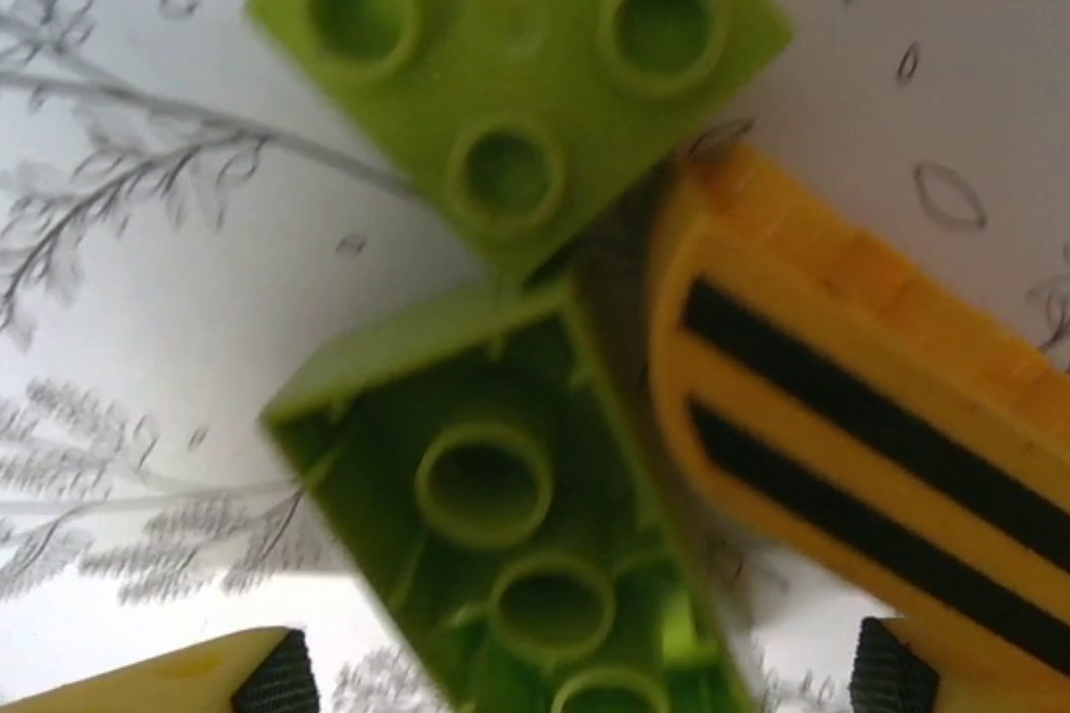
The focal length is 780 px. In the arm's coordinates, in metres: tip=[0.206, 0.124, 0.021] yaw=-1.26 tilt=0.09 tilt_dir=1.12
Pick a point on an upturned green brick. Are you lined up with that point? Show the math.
Upturned green brick: at (532, 583)
Spot straight below the gripper: (584, 658)
Gap right in the picture ≈ -0.005 m
Gap up in the picture ≈ 0.014 m
Picture right, in the arm's axes = (cos(yaw), sin(yaw)) = (cos(-1.26), sin(-1.26)) = (0.306, -0.952)
Picture up, in the arm's axes = (-sin(yaw), cos(yaw)) = (0.952, 0.306)
Move = gap right × picture right + gap up × picture up = -0.005 × (0.306, -0.952) + 0.014 × (0.952, 0.306) = (0.012, 0.009) m
New position = tip + move = (0.206, 0.124) + (0.012, 0.009) = (0.218, 0.133) m
Distance to move = √(0.012² + 0.009²) = 0.015 m
Lined up (within 0.02 m)? 0.015 < 0.02, so yes
